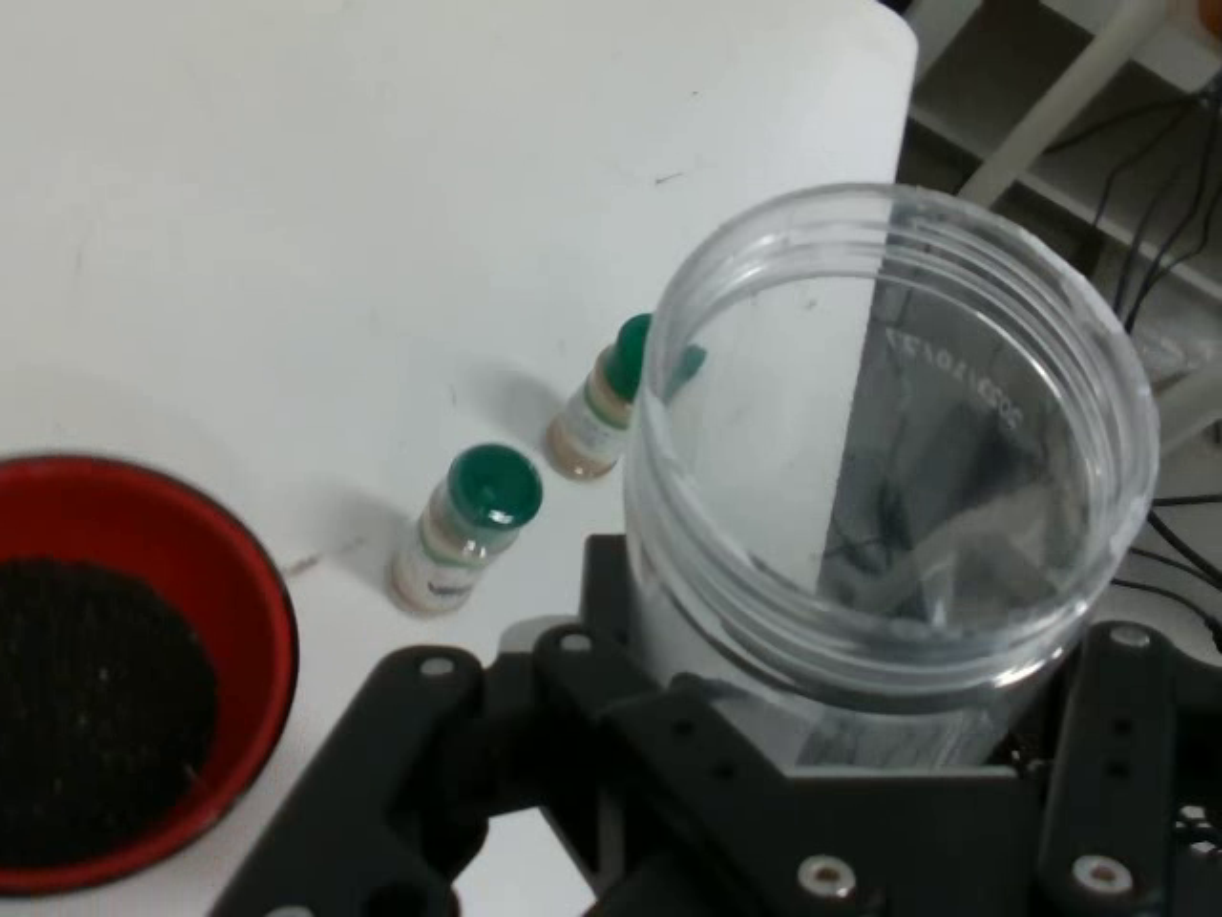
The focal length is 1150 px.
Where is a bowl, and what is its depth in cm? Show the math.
Pixel: (247, 575)
Opposite edges: (148, 469), (148, 866)
Size in the image = 866 - 469 = 397 px
True size ≈ 14.0 cm
Distance = focal length · true size / size in the image = 1150 · 14.0 / 397 = 40.6 cm
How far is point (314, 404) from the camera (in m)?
0.530
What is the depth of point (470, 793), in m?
0.137
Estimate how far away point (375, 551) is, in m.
0.509
